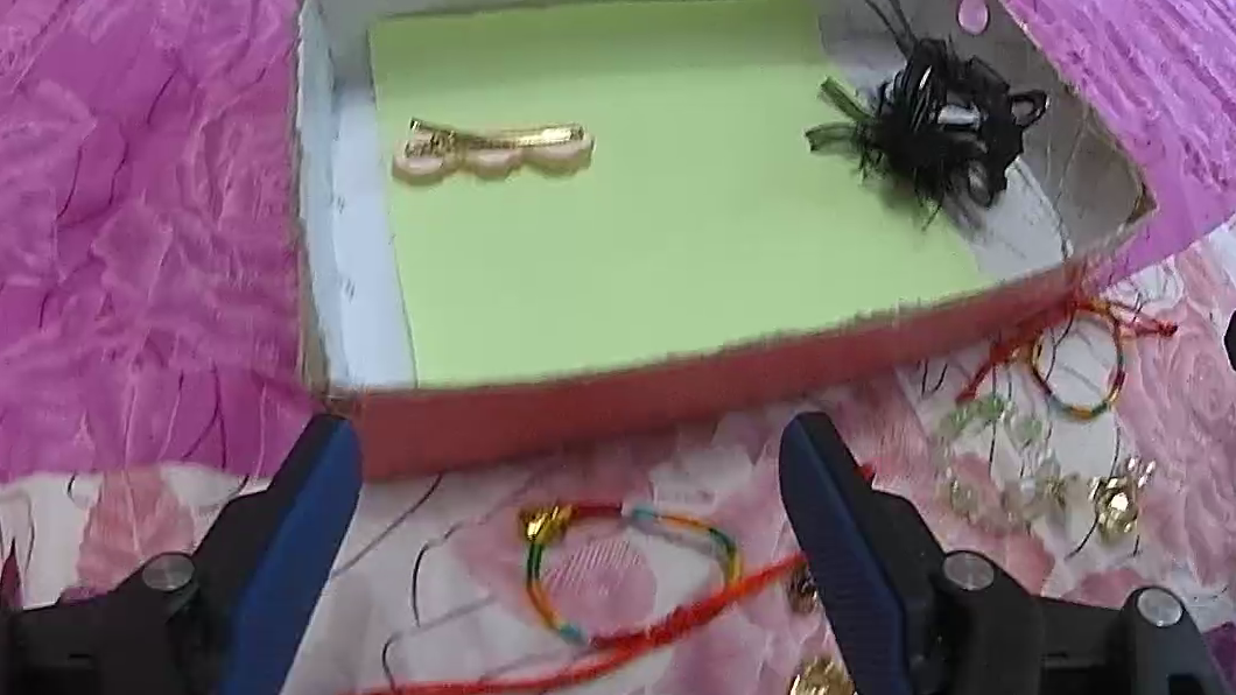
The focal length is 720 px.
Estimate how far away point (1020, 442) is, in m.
0.188
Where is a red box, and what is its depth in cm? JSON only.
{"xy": [574, 405], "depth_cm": 15.2}
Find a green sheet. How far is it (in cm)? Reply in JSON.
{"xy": [666, 227], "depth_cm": 22.8}
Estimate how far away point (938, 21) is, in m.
0.292
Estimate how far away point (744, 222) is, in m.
0.233
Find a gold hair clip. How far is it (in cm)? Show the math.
Position in the image: (492, 149)
Endpoints: (393, 152), (592, 152)
Apparent size = 592 - 393 = 199 px
Physical size: about 6.6 cm
Depth = focal length * physical size / apparent size = 720 * 6.6 / 199 = 23.9 cm
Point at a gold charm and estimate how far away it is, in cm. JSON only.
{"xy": [821, 694], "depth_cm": 14.2}
